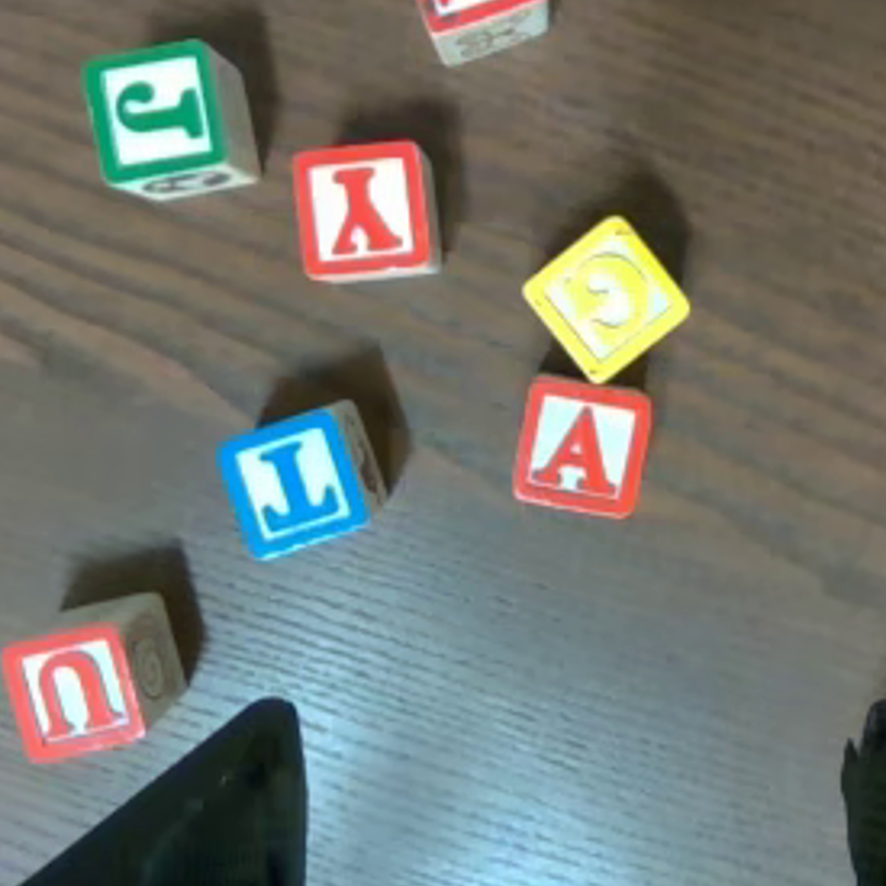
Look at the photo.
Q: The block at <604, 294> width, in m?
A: 0.029 m, roughly.
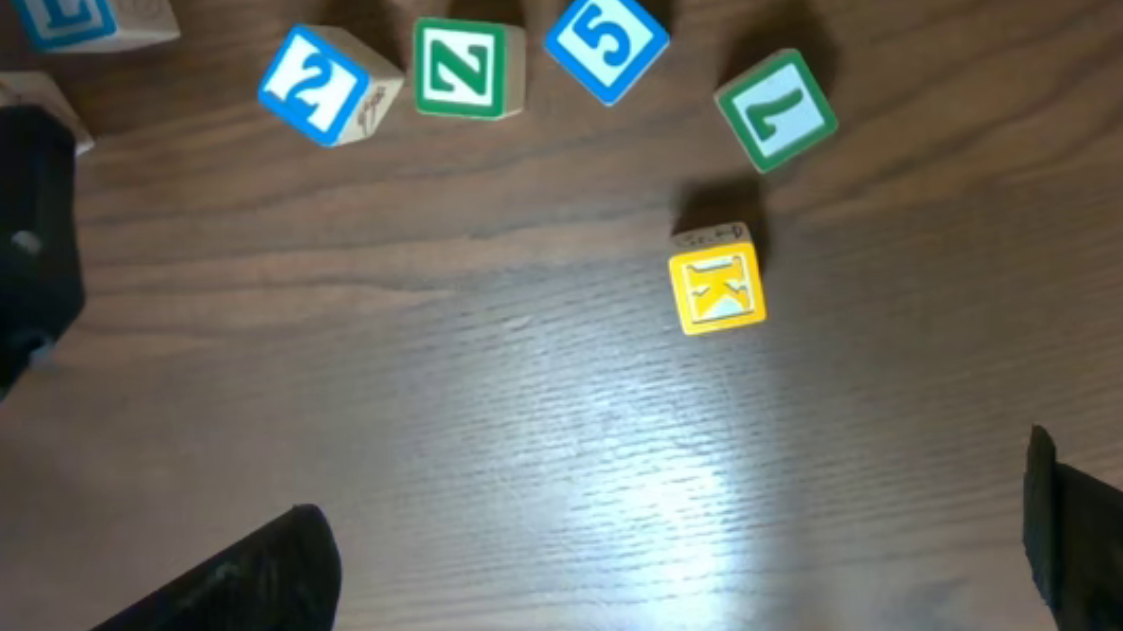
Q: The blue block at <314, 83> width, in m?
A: 0.029 m, roughly.
